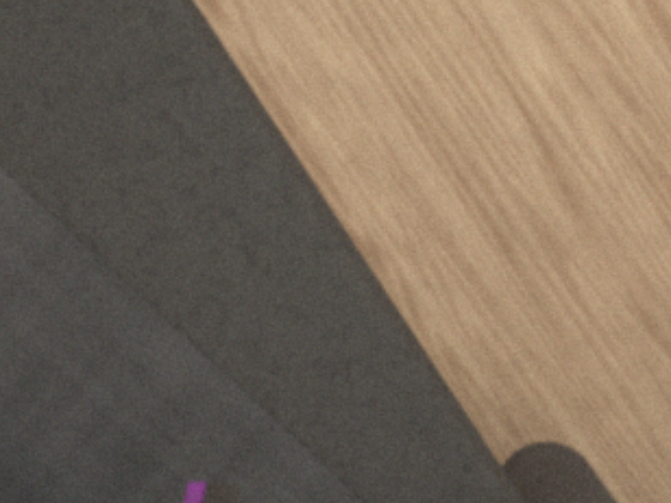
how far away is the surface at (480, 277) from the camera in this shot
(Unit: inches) 30.0 in
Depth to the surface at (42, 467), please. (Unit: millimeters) 146 mm
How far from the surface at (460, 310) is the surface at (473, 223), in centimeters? 7.6 cm
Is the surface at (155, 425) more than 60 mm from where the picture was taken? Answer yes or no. Yes
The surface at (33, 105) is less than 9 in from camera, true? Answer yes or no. Yes
